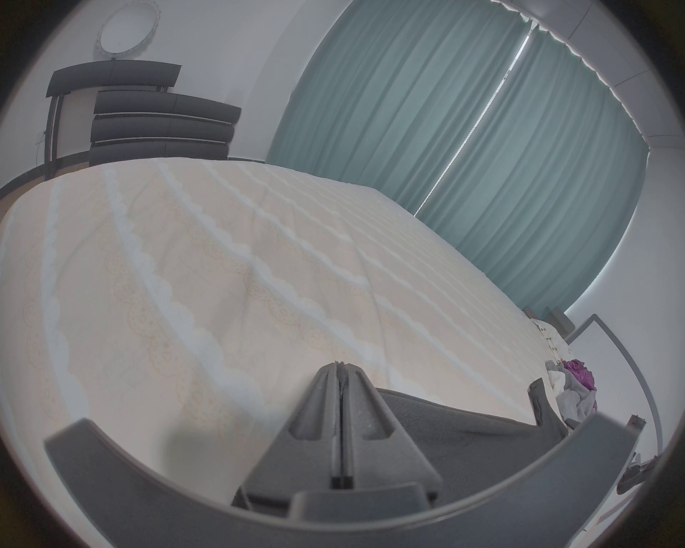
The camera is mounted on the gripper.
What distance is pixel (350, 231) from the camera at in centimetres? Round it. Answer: 31 centimeters.
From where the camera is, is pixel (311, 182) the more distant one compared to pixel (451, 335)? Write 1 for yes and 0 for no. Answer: 1
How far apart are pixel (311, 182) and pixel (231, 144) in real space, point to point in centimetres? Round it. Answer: 168 centimeters.
